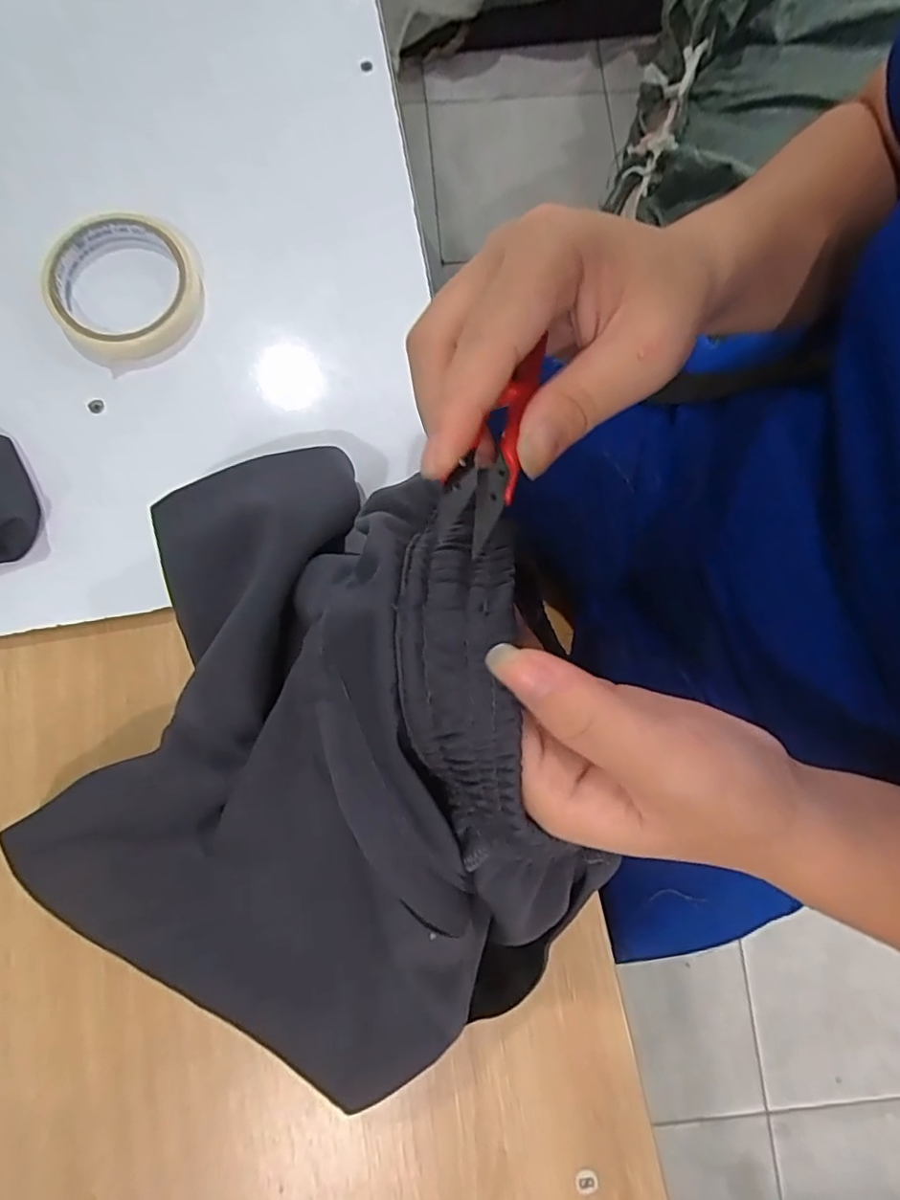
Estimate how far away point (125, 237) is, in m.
0.355
